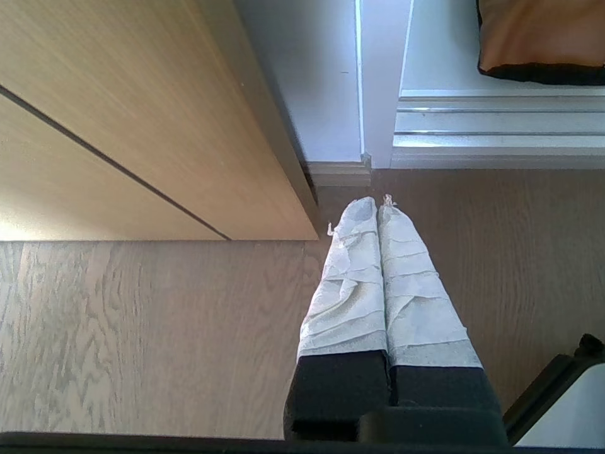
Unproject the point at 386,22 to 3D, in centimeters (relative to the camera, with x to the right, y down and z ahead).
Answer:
(8.0, -19.4, 38.3)

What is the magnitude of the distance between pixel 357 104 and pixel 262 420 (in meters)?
0.504

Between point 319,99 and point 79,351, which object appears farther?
point 79,351

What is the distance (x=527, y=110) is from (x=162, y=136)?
592mm

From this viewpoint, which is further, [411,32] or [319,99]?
[411,32]

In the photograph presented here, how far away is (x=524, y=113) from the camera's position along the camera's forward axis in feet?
2.141

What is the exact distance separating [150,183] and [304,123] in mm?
219

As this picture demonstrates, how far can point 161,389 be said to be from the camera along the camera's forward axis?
0.688 meters

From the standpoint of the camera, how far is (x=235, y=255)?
73.1cm

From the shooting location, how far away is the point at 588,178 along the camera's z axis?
26.82 inches

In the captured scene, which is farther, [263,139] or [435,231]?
[435,231]

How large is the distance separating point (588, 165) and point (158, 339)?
0.799 meters

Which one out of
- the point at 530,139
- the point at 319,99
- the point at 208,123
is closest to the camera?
the point at 208,123

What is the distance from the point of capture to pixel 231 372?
680 millimetres

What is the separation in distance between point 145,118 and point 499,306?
1.958ft

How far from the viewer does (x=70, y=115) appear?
1.028 feet

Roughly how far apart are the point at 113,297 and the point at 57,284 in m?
0.111

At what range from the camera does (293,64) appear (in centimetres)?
43.6

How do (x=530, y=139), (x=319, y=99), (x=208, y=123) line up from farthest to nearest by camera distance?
(x=530, y=139)
(x=319, y=99)
(x=208, y=123)

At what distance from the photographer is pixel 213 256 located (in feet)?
2.409

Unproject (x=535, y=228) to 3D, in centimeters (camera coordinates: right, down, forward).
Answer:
(40.3, 0.2, 67.4)

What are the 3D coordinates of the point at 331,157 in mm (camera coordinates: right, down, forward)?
(49, -112, 666)

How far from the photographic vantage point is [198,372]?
0.687 m
